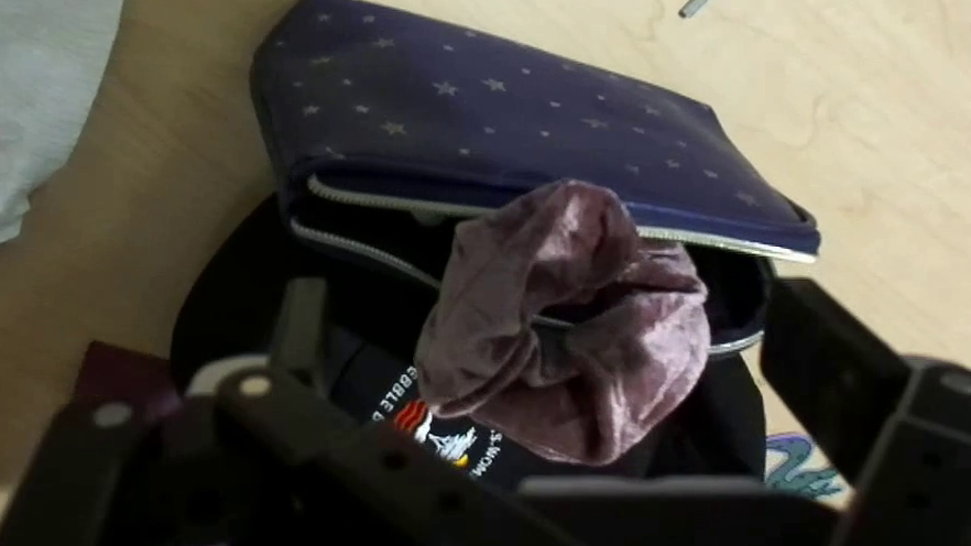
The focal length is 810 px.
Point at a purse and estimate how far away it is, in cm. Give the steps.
Location: (426, 116)
Edge pixels: (253, 99), (805, 261)
Size in pixels = sqrt((805 - 253)**2 + (261 - 99)**2) = 575 px
Actual size ~ 17.4 cm
Depth = focal length * actual size / size in pixels = 810 * 17.4 / 575 = 24.5 cm
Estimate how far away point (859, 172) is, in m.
0.349
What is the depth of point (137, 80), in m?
0.315
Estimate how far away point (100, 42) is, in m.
0.296
